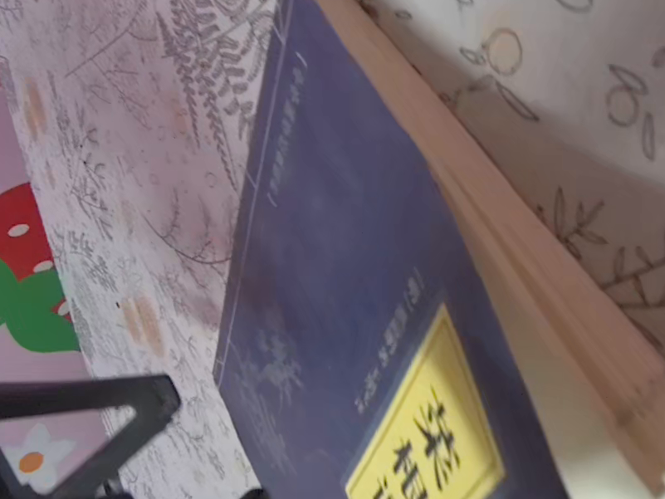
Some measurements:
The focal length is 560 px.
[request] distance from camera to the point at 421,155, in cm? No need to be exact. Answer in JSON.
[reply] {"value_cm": 11}
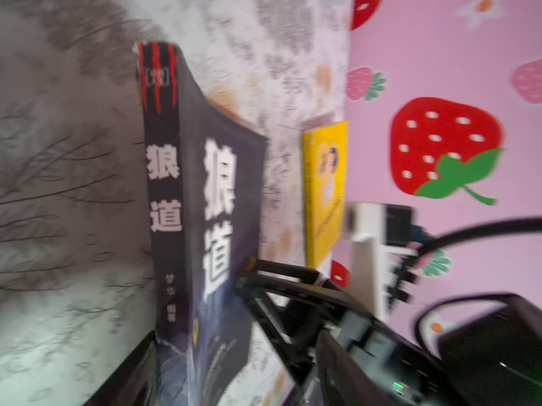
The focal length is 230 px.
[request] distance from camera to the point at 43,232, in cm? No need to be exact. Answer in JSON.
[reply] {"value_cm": 8}
